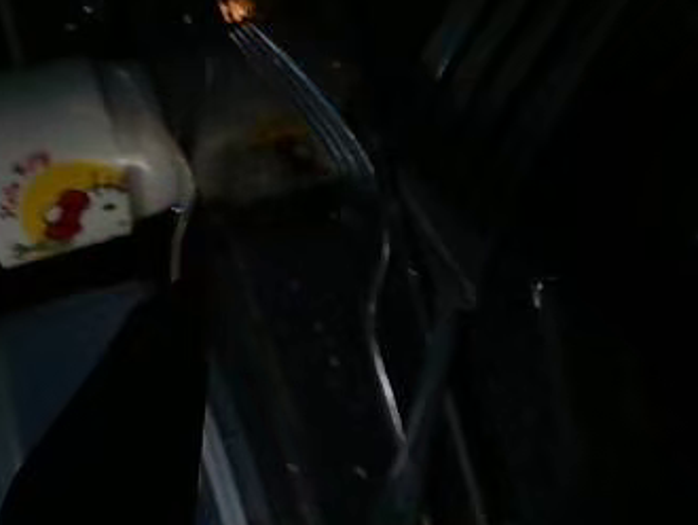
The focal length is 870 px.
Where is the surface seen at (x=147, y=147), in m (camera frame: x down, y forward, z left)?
(-0.049, 0.360, 0.086)

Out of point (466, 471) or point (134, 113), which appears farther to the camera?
point (134, 113)

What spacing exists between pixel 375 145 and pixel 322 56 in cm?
2.7

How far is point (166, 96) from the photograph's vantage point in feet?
1.119

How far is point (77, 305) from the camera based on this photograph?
1.522ft

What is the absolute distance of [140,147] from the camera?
0.359 m

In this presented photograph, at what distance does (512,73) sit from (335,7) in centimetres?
7.4

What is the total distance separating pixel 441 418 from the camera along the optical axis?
17.3cm

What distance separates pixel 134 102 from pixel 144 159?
0.97 inches

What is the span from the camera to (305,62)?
189 mm

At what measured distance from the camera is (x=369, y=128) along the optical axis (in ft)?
0.556

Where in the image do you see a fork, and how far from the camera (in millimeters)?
(339, 134), 181 millimeters

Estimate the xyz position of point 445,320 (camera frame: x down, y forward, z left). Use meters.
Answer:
(0.010, 0.157, -0.017)

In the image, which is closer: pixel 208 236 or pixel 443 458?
pixel 443 458

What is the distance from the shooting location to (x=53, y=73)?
0.357m

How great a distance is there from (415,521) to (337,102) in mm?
97

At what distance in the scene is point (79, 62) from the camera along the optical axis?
362 mm

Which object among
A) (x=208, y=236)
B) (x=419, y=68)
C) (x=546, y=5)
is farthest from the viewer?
(x=208, y=236)
